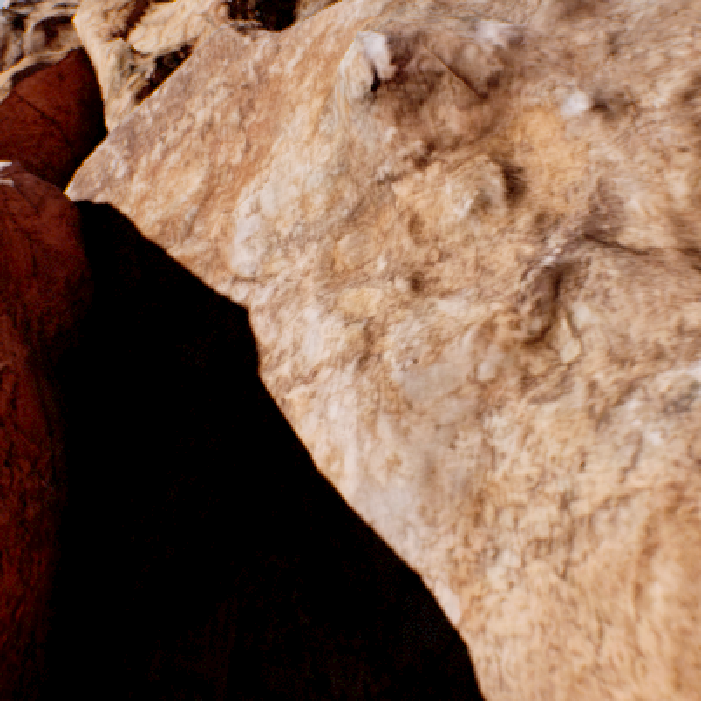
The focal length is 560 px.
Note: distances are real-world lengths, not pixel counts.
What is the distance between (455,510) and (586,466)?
2.38m

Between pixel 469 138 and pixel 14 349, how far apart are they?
1204cm

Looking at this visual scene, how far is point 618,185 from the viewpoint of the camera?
35.5ft

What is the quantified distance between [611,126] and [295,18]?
119 ft

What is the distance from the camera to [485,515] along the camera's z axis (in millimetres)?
9238

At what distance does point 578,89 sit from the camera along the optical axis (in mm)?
12043

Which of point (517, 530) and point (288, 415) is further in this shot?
point (288, 415)

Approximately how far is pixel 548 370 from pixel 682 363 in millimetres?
2225

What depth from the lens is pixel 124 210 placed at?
792 inches

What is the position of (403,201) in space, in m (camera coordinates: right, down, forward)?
(1.32, -3.74, 13.48)

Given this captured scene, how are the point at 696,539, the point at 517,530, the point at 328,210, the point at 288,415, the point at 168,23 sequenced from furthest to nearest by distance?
the point at 168,23 > the point at 328,210 > the point at 288,415 > the point at 517,530 > the point at 696,539

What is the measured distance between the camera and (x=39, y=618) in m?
11.5

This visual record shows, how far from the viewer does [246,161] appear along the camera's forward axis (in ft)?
57.9

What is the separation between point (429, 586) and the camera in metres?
9.45

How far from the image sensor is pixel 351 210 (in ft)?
47.5

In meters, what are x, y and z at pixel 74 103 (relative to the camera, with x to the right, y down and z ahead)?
(-15.52, -13.95, 30.36)

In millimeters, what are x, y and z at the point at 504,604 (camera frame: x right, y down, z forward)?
(2257, 3634, 8538)

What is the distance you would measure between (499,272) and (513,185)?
244 centimetres

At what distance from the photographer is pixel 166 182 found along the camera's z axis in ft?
63.4

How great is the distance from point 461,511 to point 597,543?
2380mm

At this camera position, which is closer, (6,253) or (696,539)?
(696,539)

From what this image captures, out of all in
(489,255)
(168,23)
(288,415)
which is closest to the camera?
(489,255)
